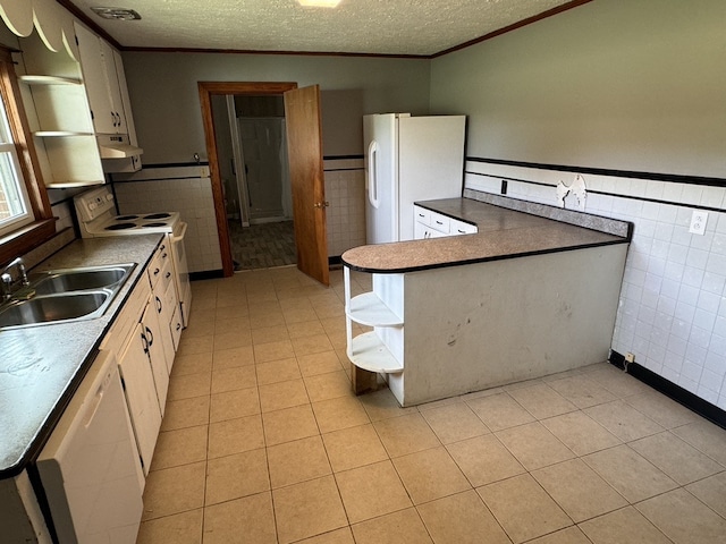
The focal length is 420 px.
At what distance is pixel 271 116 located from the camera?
273 inches

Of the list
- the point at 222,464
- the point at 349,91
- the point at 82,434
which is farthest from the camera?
the point at 349,91

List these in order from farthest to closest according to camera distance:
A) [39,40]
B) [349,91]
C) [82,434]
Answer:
[349,91]
[39,40]
[82,434]

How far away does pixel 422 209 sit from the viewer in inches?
157

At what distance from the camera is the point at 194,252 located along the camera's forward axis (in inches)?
178

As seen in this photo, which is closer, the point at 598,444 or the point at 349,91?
the point at 598,444

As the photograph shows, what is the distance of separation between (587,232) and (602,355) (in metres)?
0.84

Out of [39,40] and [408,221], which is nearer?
[39,40]

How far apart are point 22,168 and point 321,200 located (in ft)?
7.43

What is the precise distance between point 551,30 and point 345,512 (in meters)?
3.30

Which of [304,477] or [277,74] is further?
[277,74]

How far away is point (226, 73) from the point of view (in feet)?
13.6

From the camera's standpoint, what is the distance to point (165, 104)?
4066 mm

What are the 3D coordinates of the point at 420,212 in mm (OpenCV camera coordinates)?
(548, -570, 4043)

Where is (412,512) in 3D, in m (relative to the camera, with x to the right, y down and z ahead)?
(0.21, 1.02, 1.79)

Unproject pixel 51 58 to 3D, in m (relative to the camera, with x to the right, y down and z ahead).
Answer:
(-1.88, -1.29, 2.55)

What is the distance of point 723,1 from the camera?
1.98m

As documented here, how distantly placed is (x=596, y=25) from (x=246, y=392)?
3.16 metres

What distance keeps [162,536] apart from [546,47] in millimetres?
3693

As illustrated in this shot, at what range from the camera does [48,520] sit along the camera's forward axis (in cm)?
106

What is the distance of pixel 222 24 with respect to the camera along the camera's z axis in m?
3.10

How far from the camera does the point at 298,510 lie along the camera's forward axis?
5.95 ft

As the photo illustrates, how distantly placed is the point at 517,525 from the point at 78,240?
3.15 metres
